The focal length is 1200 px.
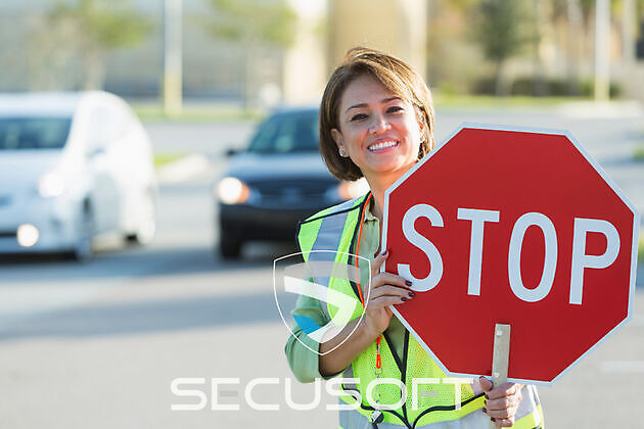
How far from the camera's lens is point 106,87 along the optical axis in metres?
65.2

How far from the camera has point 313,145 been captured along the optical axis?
12867 millimetres

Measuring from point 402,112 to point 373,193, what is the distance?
0.20 m

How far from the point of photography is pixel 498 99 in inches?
2557

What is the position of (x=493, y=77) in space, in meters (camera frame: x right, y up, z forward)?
(10.17, 8.17, 71.31)

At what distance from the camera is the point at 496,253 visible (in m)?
2.37

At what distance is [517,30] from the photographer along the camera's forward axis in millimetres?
67812

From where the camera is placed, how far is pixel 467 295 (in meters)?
2.40

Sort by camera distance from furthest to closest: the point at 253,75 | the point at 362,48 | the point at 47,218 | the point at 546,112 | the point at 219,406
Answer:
the point at 253,75, the point at 546,112, the point at 47,218, the point at 219,406, the point at 362,48

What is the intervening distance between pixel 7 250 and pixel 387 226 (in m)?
10.1

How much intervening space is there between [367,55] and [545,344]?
819 millimetres

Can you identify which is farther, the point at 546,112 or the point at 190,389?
the point at 546,112

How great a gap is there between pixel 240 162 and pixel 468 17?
63.9 m

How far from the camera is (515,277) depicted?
2.36 meters

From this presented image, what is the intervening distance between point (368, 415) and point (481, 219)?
559 millimetres

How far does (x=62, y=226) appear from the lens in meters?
11.8

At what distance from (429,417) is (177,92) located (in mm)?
47362

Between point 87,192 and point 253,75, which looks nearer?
point 87,192

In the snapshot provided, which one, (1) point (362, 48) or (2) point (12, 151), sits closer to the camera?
(1) point (362, 48)

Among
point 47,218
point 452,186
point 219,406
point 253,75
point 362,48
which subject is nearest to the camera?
point 452,186

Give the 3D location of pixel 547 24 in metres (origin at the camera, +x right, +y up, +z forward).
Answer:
(14.09, 11.91, 75.00)

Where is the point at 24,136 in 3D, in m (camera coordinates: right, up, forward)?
(-3.22, 0.84, 12.95)

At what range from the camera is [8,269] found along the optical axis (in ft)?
38.8
